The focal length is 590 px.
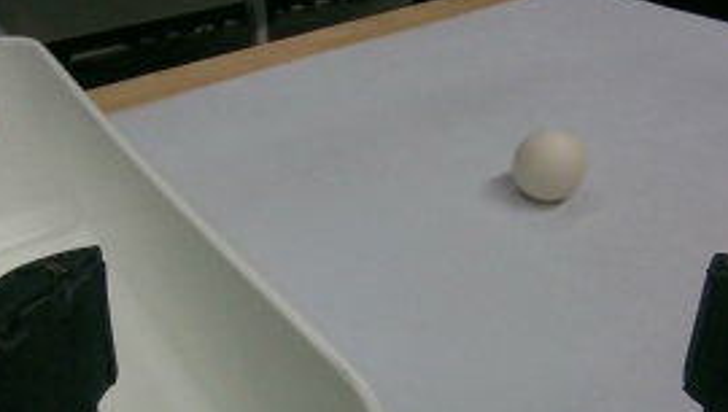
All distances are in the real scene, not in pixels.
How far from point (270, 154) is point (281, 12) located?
2322mm

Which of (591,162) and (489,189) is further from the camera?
(591,162)

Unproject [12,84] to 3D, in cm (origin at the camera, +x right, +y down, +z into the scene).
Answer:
(-16.8, -5.8, 27.7)

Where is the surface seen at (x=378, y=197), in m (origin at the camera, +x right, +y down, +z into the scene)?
(0.008, -0.004, 0.338)

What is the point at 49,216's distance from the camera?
305 mm

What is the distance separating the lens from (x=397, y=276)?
0.283 m

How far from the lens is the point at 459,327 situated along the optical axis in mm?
256

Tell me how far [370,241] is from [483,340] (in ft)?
0.271

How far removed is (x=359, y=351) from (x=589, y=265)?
0.424 feet

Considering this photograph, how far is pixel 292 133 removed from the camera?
40.0cm

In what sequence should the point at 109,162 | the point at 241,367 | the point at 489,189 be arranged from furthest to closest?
the point at 489,189 > the point at 109,162 > the point at 241,367

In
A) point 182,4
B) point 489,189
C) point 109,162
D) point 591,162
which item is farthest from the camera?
point 182,4

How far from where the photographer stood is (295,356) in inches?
5.31

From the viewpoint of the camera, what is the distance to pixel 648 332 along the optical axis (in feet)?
0.846

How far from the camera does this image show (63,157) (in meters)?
0.295

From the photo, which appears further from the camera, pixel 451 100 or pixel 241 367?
pixel 451 100

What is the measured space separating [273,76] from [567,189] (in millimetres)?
256

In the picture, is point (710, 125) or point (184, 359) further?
point (710, 125)

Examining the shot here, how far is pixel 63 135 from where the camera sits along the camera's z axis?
0.279 meters

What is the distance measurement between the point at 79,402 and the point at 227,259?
7.4 cm

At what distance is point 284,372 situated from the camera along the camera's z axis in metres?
0.143

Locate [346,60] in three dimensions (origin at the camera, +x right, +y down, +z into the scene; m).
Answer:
(-0.016, -0.123, 0.509)

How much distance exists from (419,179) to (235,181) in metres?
0.110
